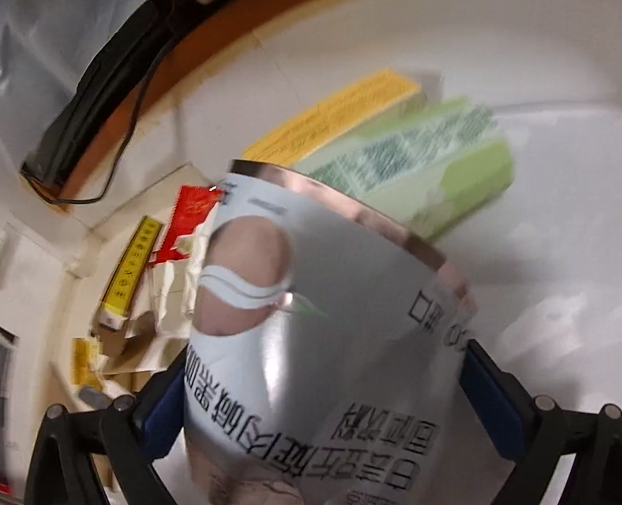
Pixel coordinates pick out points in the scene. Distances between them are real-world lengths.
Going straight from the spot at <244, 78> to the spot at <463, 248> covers 193mm.
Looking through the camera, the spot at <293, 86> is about 188mm away.
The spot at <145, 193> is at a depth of 338mm.
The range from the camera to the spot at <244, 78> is 187mm.
